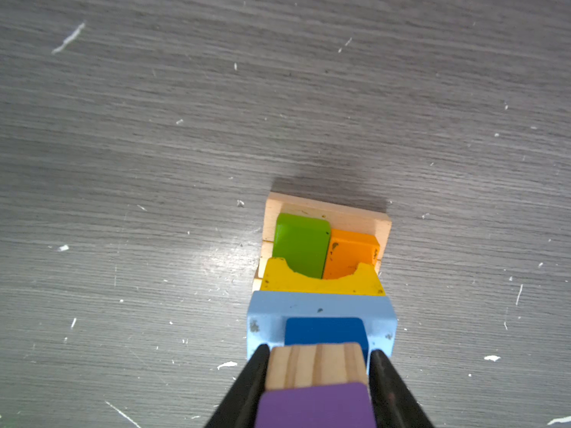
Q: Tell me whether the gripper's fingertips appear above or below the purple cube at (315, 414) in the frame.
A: Above.
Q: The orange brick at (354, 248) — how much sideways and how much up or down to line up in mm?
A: Right by 19 millimeters; up by 8 millimeters.
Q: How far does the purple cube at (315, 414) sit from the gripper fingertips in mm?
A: 31 millimeters.
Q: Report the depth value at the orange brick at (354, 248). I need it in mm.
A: 142 millimeters.
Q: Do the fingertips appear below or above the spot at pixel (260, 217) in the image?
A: Below.
